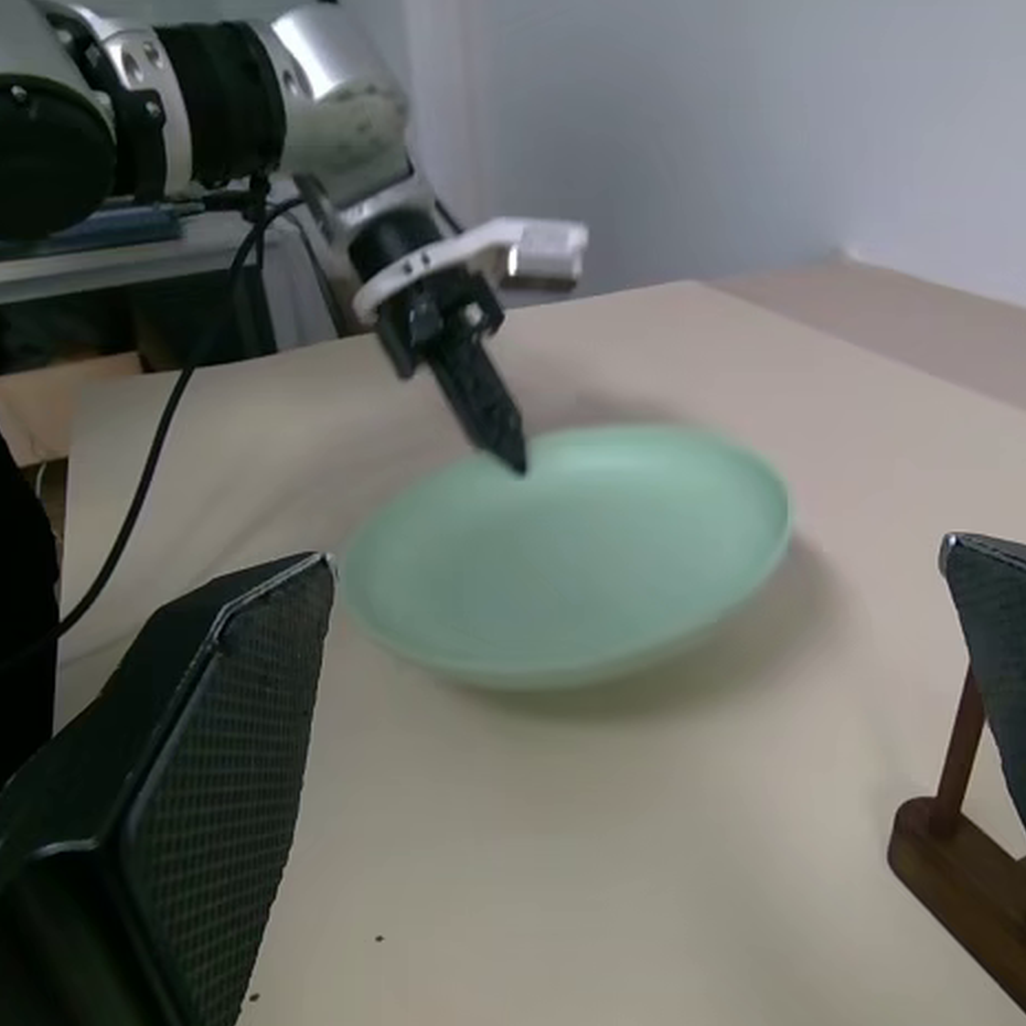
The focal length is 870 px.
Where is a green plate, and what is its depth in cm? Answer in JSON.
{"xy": [687, 504], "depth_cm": 45.3}
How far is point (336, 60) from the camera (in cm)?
38.3
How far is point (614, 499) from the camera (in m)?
0.466
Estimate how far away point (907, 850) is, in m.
0.261
